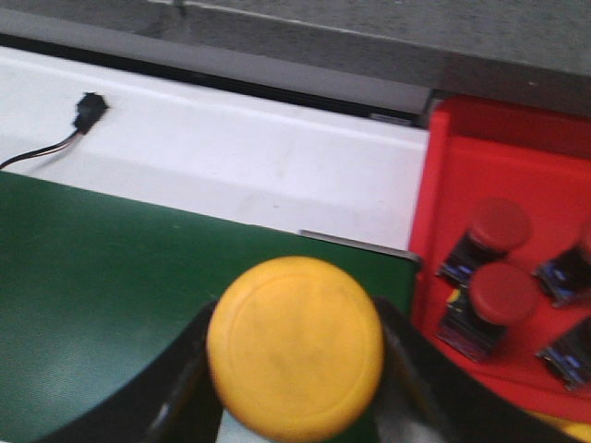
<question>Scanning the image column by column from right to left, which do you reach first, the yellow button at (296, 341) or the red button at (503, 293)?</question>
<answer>the red button</answer>
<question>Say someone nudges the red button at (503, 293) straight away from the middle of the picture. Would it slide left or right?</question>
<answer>right</answer>
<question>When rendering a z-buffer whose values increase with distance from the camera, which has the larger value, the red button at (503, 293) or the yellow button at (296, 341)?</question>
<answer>the red button</answer>
